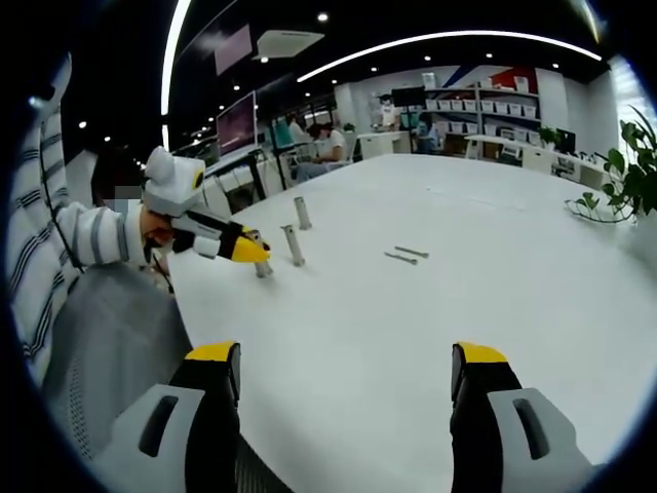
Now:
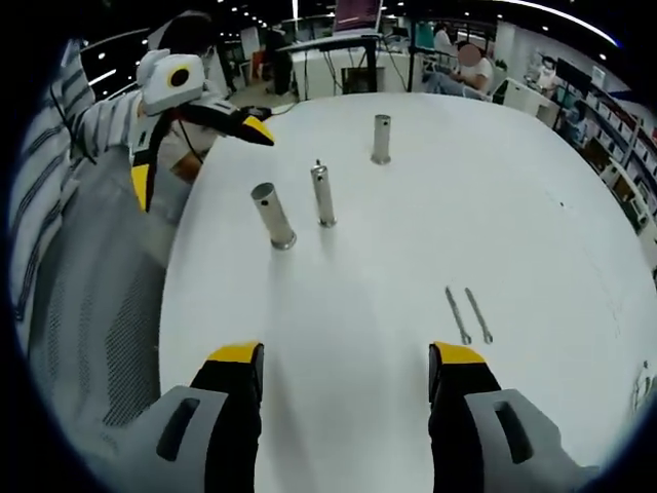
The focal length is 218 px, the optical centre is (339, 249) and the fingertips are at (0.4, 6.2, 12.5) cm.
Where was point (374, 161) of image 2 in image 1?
[302, 229]
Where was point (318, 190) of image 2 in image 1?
[290, 241]
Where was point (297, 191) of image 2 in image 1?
[275, 249]
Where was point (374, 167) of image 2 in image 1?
[304, 233]
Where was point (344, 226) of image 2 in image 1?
[310, 263]
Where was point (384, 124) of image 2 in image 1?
[301, 202]
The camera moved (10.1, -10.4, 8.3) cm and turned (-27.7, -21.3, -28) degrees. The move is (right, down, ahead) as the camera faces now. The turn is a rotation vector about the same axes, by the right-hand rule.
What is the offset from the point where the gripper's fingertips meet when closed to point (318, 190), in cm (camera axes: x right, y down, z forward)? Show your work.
In image 1: (290, 241)
Lens distortion: small
Corrected for the turn = (290, 241) rotated by (27.7, 21.3, 28) degrees = (409, 122)
Parallax in x = 409 - 318 = 91 px
Pixels from centre = 409 - 339 = 70 px
Depth = (focal length · move right - pixels from centre · move ahead) / parallax = (218 · 10.1 - 70 · 8.3) / 91 = (2201.8 - 581) / 91 = 1620.8 / 91 = 17.8 cm
Right of the camera ≈ -1.7 cm
Down from the camera ≈ -5.0 cm
From the fingertips = (right, down, depth) - fingertips = (-1.7, -5.0, 17.8) - (0.4, 6.2, 12.5) = (-2.1, -11.2, 5.3) cm
Between the fingers? no
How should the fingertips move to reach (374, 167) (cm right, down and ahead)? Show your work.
In image 1: (304, 233)
Lens distortion: small
Corrected for the turn = (304, 233) rotated by (27.7, 21.3, 28) degrees = (430, 119)
Parallax in x = 430 - 374 = 56 px
Pixels from centre = 430 - 339 = 91 px
Depth = (focal length · move right - pixels from centre · move ahead) / parallax = (218 · 10.1 - 91 · 8.3) / 56 = (2201.8 - 755.3) / 56 = 1446.5 / 56 = 25.8 cm
Right of the camera ≈ 4.4 cm
Down from the camera ≈ -10.3 cm
From the fingertips = (right, down, depth) - fingertips = (4.4, -10.3, 25.8) - (0.4, 6.2, 12.5) = (4.0, -16.5, 13.3) cm
Between the fingers? no
